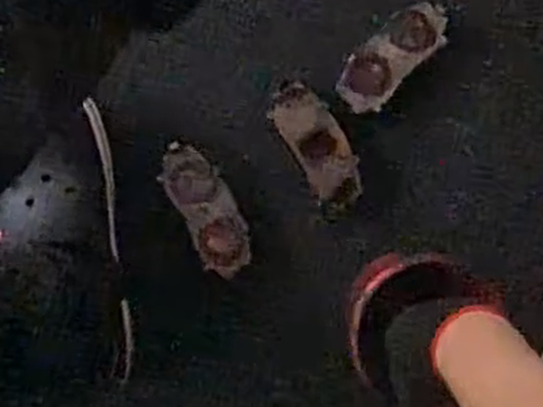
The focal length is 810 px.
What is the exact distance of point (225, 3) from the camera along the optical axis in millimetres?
750

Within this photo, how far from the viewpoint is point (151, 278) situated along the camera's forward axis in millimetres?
755

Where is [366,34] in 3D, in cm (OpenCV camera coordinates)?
(9.2, -16.3, 76.9)

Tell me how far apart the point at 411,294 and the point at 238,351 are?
0.18 meters

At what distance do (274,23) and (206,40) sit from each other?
6.7cm

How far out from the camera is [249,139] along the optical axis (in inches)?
30.47

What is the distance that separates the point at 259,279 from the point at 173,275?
8.1cm

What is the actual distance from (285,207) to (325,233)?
4.7cm

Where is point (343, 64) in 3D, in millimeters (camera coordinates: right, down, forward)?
(70, -135, 775)

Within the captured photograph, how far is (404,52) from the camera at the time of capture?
77.4cm

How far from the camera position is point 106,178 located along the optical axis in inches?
28.93

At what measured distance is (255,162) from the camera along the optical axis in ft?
2.55

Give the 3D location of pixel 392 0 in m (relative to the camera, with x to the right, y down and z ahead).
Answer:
(0.117, -0.195, 0.761)

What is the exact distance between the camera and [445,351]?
54.4cm

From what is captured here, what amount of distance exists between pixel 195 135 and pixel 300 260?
15.6cm

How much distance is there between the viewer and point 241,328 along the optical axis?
0.77 metres

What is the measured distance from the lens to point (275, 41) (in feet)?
2.51

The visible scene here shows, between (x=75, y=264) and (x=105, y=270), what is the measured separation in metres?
0.03
